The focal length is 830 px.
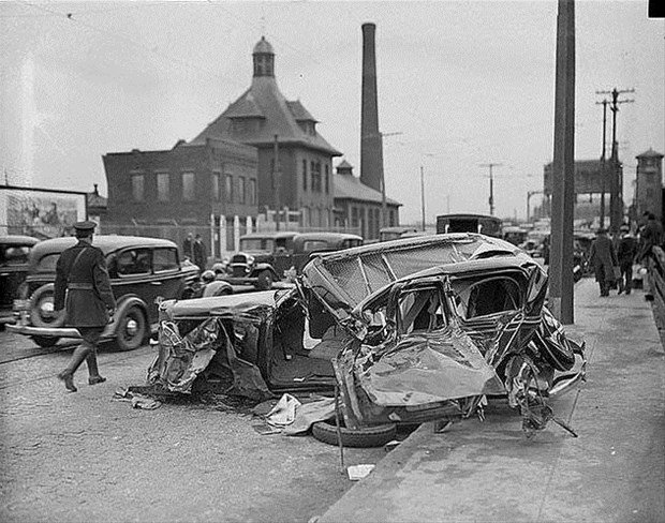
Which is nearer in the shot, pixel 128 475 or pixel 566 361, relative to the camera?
pixel 128 475

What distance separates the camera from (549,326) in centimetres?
791

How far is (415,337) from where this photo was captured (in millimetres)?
6523

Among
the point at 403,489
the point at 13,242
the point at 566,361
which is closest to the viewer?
the point at 403,489

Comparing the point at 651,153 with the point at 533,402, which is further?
the point at 651,153

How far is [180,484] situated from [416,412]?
5.78 feet

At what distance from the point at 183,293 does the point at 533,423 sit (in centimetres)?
901

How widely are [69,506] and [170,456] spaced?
1.31 metres

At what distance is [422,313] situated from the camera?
697 cm

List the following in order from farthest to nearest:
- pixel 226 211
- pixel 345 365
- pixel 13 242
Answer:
pixel 226 211, pixel 13 242, pixel 345 365

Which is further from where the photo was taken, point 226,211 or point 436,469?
point 226,211

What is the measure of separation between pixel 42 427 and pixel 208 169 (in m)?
38.2

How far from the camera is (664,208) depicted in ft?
50.9

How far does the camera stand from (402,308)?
22.7ft

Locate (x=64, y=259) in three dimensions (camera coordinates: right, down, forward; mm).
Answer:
(-3009, -18, 9367)

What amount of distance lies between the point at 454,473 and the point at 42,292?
8.34 meters

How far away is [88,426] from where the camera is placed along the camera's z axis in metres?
7.68

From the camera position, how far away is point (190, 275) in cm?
1482

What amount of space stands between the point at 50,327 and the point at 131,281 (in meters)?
1.43

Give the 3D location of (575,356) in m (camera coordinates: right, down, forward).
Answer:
(2.50, 0.98, 8.57)

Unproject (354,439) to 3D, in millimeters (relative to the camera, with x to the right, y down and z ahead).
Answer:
(182, 1476, 6887)

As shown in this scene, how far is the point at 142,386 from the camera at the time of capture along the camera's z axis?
29.4 ft

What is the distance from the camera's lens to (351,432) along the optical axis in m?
6.95
